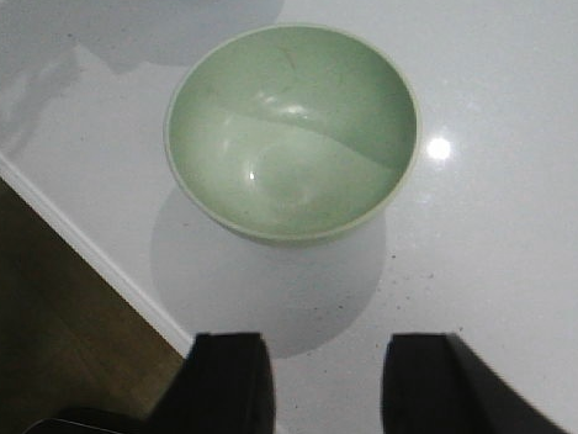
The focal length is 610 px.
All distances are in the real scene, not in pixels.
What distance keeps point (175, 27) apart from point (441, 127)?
0.20m

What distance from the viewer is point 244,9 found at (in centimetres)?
43.0

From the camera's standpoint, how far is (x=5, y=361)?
107.5cm

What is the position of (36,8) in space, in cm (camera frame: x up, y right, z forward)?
(14.6, -17.6, 43.5)

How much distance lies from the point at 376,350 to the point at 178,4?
27.7 cm

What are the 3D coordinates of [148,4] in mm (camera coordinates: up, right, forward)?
(150, -99, 434)

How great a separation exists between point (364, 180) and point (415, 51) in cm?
12.3

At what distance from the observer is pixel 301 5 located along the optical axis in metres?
0.43

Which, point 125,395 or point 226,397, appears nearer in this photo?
point 226,397

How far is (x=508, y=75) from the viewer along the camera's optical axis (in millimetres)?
400

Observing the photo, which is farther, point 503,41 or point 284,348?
point 503,41

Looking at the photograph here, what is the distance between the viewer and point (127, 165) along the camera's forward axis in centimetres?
37.9

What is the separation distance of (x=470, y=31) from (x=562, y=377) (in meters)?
0.24

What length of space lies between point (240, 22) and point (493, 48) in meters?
0.17

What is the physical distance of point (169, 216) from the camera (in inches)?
14.28

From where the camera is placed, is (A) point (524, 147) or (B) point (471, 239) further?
(A) point (524, 147)

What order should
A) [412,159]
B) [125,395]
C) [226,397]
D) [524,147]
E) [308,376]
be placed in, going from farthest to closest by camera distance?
[125,395] > [524,147] > [308,376] > [412,159] > [226,397]

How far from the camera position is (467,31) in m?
0.42

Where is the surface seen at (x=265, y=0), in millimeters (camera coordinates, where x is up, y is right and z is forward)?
(153, -16, 433)

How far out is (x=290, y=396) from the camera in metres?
0.32

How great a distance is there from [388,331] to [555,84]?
203 mm

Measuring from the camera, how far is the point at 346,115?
1.164 ft

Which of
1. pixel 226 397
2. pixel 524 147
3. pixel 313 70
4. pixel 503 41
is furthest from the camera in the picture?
pixel 503 41
